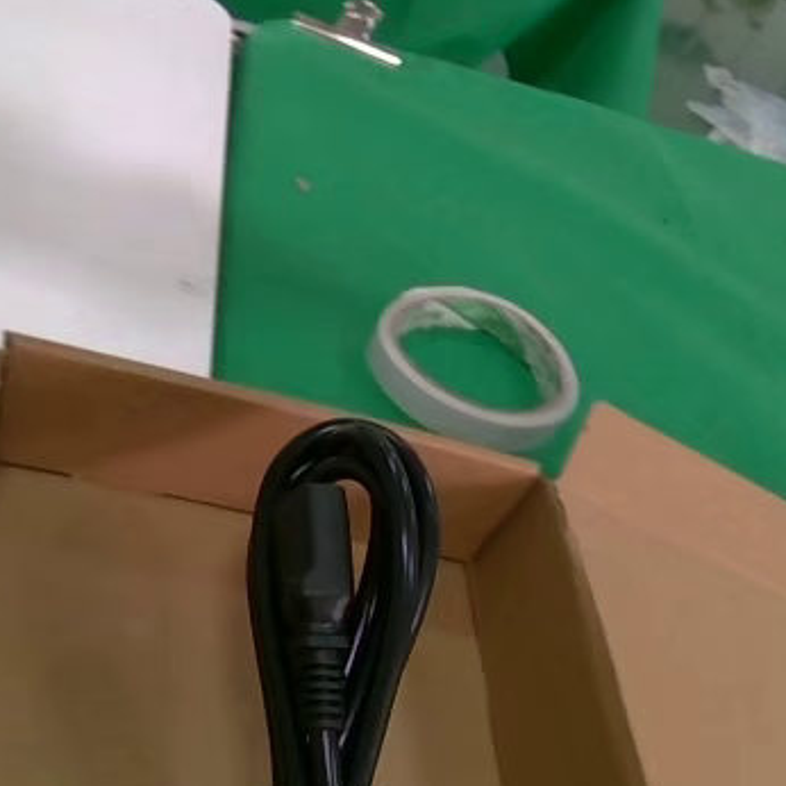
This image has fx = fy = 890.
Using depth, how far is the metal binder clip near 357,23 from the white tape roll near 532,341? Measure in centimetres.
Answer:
32.5 centimetres
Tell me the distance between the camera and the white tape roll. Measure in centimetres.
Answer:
41.0 centimetres
